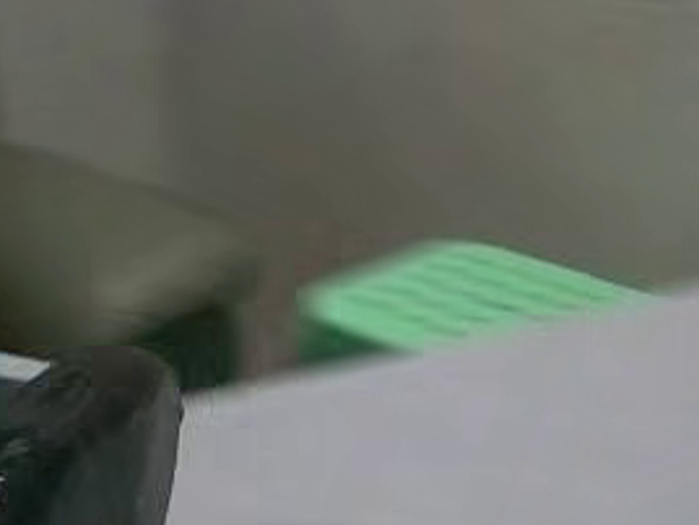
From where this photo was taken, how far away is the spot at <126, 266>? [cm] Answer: 97.3
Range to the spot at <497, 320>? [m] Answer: 0.847
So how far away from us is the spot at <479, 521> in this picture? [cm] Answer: 30.8
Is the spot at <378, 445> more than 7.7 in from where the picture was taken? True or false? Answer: true
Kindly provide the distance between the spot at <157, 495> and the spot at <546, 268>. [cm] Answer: 87.9
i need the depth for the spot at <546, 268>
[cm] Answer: 95.5
